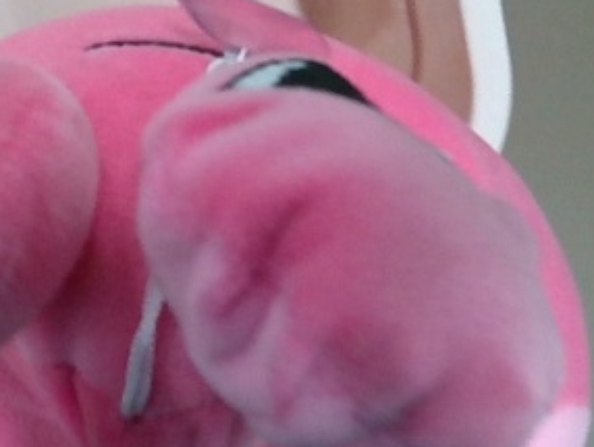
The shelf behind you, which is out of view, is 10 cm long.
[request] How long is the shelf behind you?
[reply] 10 cm
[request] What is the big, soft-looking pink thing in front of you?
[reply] It looks like a plush toy.
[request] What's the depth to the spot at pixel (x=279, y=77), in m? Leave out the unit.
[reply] 0.127
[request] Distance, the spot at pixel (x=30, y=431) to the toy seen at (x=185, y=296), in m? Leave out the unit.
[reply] 0.047
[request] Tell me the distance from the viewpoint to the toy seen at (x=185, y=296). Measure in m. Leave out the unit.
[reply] 0.107
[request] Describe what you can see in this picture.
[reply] A close-up, slightly blurry view of a pink plush object with rounded parts, a dark stitched line and a thin pale strap or cord, with a brown and white shape and a grey-green area behind it.
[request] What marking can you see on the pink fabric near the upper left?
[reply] There is a thin, dark, slightly curved line.
